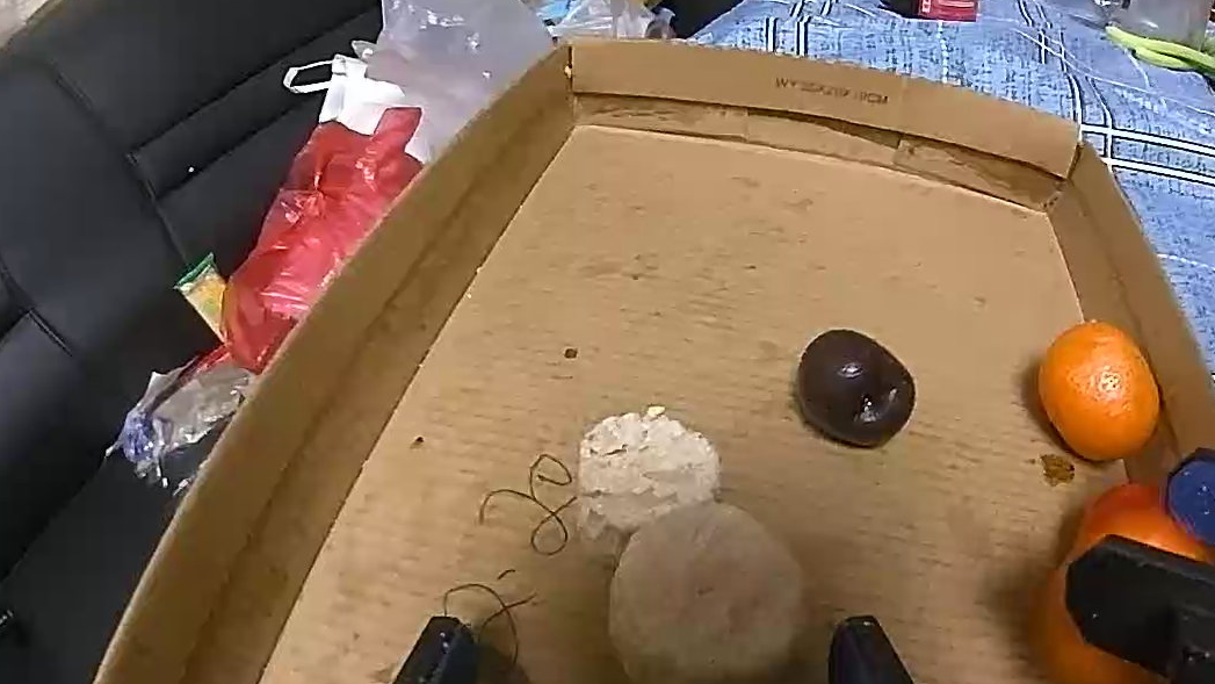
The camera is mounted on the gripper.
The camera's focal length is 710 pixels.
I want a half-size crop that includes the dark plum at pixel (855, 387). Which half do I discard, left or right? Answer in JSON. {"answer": "left"}
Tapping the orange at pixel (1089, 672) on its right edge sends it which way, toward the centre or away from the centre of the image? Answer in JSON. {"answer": "toward the centre"}
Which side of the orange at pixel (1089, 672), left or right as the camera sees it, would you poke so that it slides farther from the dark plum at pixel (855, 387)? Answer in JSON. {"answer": "left"}
